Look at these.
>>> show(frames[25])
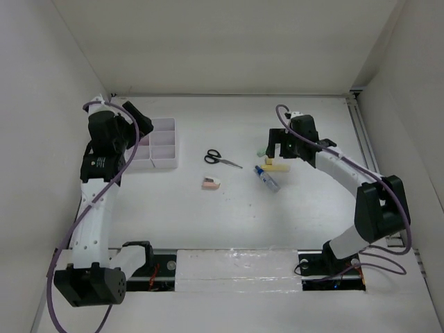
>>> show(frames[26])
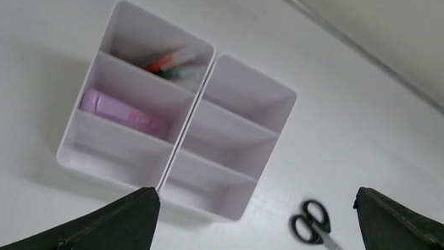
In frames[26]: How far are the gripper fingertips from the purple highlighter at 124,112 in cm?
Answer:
23.7 cm from the fingertips.
